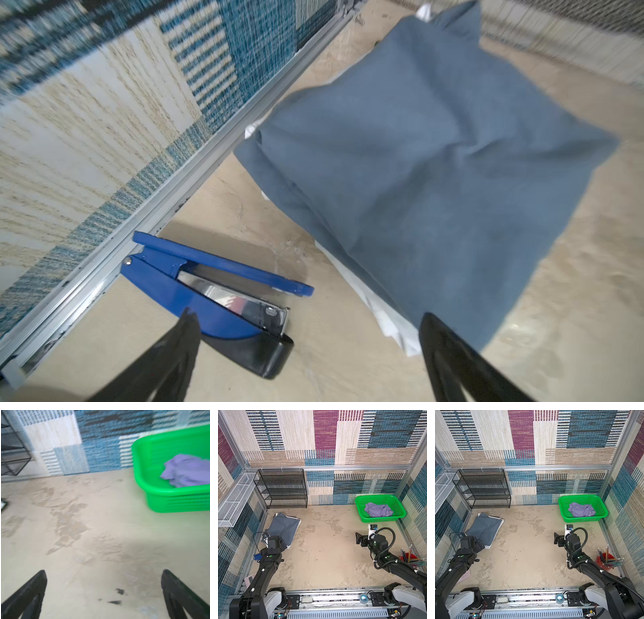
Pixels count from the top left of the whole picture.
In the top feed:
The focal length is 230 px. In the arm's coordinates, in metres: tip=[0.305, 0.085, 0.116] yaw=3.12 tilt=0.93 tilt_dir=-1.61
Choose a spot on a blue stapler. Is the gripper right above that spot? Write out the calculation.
Blue stapler: pixel (209, 289)
Spot straight below the gripper: (304, 320)
Error right in the image ≈ -0.074 m
Error up in the image ≈ 0.020 m
Image right, in the arm's axes = (cos(yaw), sin(yaw)) = (cos(3.12), sin(3.12)) = (-1.000, 0.022)
Image up, in the arm's axes = (-sin(yaw), cos(yaw)) = (-0.022, -1.000)
Move = error right · image right + error up · image up = -0.074 · (-1.000, 0.022) + 0.020 · (-0.022, -1.000) = (0.074, -0.022) m
Goal = tip + move = (0.305, 0.085) + (0.074, -0.022) = (0.379, 0.063) m
Distance to move = √(0.074² + (-0.022)²) = 0.077 m
Lined up (within 0.02 m)? 0.077 ≥ 0.02, so no
